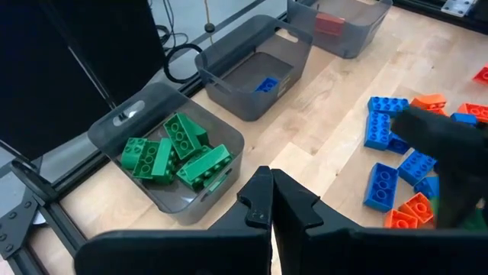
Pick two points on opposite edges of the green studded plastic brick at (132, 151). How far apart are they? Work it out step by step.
True size ≈ 5.0 cm
Edges: (125, 168), (138, 138)
Size in the image = √((138 - 125)² + (168 - 138)²) = 33 px
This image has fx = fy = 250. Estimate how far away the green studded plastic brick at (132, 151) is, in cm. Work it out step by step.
Depth = focal length · true size / size in the image = 250 · 5.0 / 33 = 37.9 cm
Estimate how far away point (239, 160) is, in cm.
33.1
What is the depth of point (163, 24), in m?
2.10
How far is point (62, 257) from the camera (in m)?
0.32
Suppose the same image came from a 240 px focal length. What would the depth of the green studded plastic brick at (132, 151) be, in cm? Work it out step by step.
Depth = focal length · true size / size in the image = 240 · 5.0 / 33 = 36.4 cm
